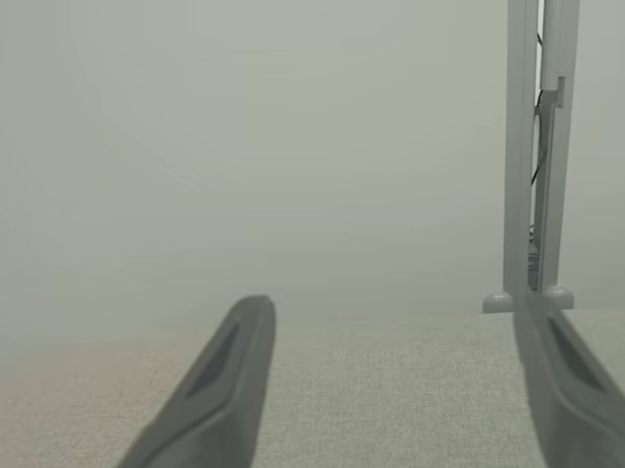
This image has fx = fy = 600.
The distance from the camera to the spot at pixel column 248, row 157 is 731 millimetres.
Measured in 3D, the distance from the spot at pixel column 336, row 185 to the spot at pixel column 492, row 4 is 268 millimetres.
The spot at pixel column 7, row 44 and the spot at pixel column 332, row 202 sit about 404 millimetres from each other.
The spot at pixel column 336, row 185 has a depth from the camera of 725 millimetres.
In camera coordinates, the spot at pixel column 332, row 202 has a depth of 734 millimetres.
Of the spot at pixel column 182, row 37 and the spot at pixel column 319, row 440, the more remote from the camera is the spot at pixel column 182, row 37.
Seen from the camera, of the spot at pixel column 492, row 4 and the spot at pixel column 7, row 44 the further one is the spot at pixel column 7, row 44.
